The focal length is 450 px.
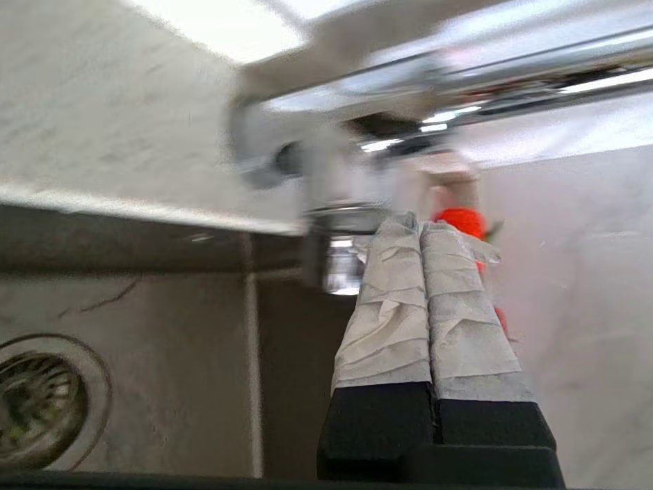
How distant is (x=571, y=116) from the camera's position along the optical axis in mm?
408

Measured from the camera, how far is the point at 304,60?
25.1cm

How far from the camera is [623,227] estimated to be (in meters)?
0.49

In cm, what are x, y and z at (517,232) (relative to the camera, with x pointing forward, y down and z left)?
(54.9, -1.5, -24.0)

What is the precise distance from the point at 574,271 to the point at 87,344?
0.51 meters

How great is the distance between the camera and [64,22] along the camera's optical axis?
172 millimetres

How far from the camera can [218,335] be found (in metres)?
0.51

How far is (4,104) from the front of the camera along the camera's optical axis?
0.498 ft

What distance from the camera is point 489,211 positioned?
22.37 inches

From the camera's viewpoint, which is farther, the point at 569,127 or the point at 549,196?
the point at 549,196

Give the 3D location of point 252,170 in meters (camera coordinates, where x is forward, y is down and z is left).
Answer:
(0.247, -0.040, 0.039)

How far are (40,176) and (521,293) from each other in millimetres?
516

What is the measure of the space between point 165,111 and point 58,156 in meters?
0.06

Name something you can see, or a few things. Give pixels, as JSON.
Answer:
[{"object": "faucet", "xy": [342, 205]}]

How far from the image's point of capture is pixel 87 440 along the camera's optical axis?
15.24 inches

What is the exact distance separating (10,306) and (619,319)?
58.4 cm

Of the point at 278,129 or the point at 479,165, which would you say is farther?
the point at 479,165

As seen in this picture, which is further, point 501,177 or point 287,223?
point 501,177
